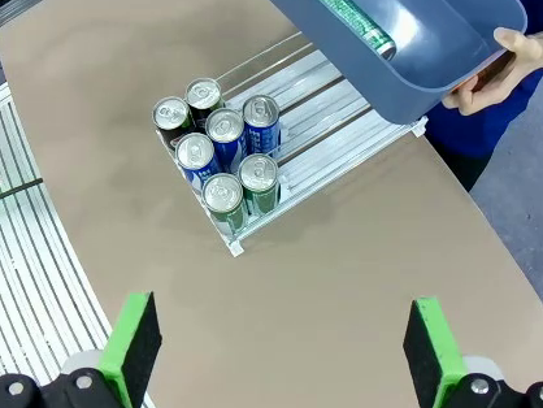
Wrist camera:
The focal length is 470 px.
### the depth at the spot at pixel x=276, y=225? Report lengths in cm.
Around 71.9 centimetres.

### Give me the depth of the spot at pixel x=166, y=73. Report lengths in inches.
Looks like 31.6 inches.

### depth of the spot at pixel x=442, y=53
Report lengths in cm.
51.7 centimetres from the camera.

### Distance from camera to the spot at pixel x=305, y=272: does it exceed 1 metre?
no

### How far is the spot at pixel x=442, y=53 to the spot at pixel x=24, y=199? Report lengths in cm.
approx 82.6 centimetres

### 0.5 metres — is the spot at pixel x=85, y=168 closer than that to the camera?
no

